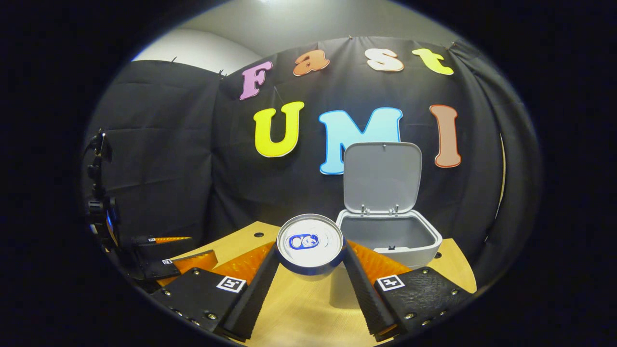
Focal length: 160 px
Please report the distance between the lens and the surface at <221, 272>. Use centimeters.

The surface at <221, 272> sits about 7.3 cm away.

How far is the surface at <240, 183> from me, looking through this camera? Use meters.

Around 0.821 m.

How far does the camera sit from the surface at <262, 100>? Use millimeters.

Roughly 718 mm.

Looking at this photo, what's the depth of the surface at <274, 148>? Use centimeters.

It's about 69.9 cm away.

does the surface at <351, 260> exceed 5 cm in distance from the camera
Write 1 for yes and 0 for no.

1

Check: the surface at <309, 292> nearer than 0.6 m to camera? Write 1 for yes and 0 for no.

1

